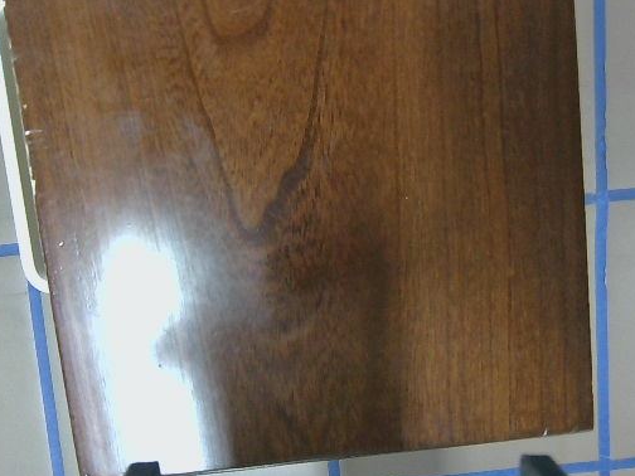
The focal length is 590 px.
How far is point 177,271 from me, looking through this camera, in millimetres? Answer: 273 mm.
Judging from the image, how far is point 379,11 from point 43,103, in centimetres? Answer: 15.5 cm.
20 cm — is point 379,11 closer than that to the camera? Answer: No.
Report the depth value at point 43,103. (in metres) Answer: 0.261 m.
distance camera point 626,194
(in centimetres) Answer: 50.7 cm.
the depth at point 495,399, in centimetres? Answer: 28.9 cm.
